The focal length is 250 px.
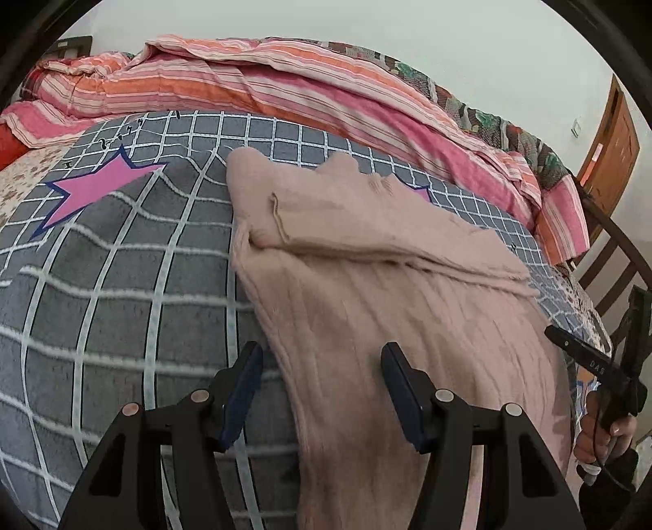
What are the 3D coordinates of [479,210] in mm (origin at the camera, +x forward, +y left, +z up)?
(450, -340, 158)

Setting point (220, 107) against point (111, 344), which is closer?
point (111, 344)

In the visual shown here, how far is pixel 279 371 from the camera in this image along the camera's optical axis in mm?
115

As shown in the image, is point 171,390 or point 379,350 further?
point 379,350

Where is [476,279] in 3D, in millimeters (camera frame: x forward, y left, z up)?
(216, -153, 4)

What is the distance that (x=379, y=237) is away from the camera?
0.18 metres

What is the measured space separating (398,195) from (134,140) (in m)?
0.39

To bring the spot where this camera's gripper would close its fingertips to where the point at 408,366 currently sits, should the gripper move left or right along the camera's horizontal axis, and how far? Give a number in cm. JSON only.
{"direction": "right", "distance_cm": 3.5}

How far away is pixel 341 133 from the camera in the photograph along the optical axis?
40.3 cm

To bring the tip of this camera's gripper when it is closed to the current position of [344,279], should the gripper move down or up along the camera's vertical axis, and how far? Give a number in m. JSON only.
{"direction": "up", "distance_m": 0.037}

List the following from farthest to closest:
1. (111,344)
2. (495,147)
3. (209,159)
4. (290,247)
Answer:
(495,147) > (209,159) > (290,247) > (111,344)

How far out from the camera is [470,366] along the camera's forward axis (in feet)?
0.41

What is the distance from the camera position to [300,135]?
1.126ft

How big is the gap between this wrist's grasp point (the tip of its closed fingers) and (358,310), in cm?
2.9

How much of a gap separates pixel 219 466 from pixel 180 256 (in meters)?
0.12

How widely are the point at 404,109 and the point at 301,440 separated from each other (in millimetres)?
523

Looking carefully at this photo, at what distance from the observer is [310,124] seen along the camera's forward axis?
15.22 inches

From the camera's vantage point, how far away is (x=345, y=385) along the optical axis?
4.15 inches

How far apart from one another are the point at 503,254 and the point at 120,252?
418 millimetres

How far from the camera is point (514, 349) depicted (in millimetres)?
165

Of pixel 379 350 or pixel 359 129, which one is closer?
pixel 379 350

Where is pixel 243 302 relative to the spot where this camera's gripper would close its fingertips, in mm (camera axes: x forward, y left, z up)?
(2, 43, 25)

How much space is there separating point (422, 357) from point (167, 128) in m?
0.41

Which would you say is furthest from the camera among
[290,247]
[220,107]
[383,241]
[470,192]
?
[470,192]

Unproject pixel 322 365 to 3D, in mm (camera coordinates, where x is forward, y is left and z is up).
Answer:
(111, 0, -38)

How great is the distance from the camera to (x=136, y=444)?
4.6 centimetres

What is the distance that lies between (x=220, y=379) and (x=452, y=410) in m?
0.08
